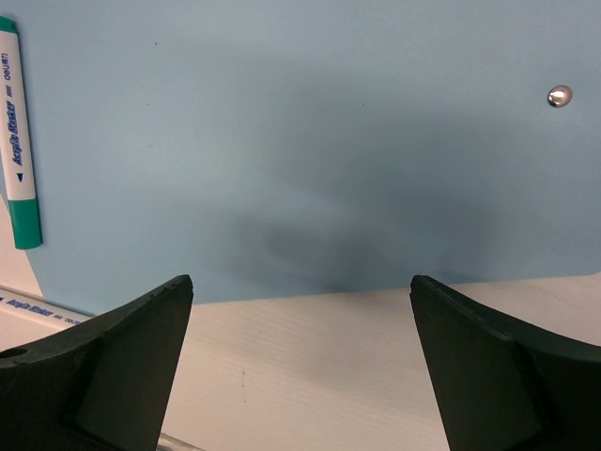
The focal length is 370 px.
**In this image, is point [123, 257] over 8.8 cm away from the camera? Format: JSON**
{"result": true}

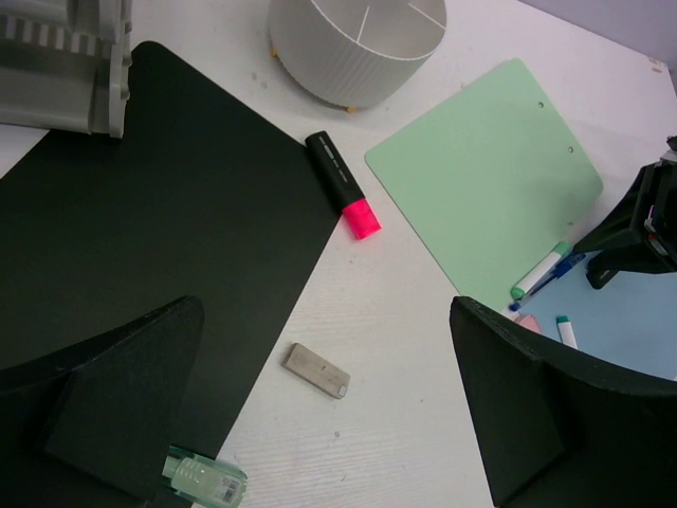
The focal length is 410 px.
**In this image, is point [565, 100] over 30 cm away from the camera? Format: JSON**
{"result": true}

